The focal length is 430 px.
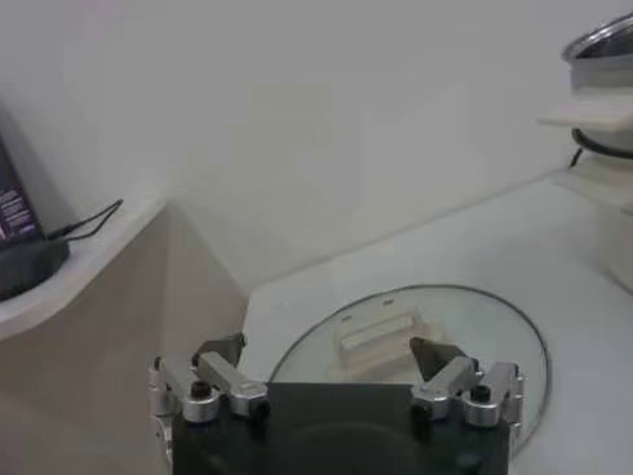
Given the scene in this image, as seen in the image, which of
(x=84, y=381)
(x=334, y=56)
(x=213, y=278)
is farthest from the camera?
(x=84, y=381)

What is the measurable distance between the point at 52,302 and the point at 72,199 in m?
0.354

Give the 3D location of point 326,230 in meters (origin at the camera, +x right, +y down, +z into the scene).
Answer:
(0.017, -0.011, 0.696)

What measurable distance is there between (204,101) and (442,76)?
0.351m

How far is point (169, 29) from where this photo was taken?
1.927 ft

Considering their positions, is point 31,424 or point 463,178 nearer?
point 463,178

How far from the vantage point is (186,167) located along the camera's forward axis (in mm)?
657

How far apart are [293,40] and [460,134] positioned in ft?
0.934

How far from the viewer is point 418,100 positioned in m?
0.628

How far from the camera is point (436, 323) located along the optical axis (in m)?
0.453

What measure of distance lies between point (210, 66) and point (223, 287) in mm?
352

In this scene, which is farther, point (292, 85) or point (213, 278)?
point (213, 278)

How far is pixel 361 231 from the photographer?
2.288 ft

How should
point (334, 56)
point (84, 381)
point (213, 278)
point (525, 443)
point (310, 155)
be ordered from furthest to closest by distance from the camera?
point (84, 381) > point (213, 278) > point (310, 155) > point (334, 56) > point (525, 443)

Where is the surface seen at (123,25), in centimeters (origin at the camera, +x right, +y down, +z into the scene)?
(-26.9, -29.5, 58.4)

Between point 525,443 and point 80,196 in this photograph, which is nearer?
point 525,443

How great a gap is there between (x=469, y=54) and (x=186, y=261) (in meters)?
0.543

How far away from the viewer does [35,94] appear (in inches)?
24.23

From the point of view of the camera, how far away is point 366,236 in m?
0.700

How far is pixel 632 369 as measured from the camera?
0.325 metres

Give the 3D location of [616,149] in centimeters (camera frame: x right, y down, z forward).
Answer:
(22.8, -6.7, 32.1)

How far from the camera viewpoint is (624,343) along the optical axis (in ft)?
1.143

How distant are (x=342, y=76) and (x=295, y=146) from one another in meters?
0.121
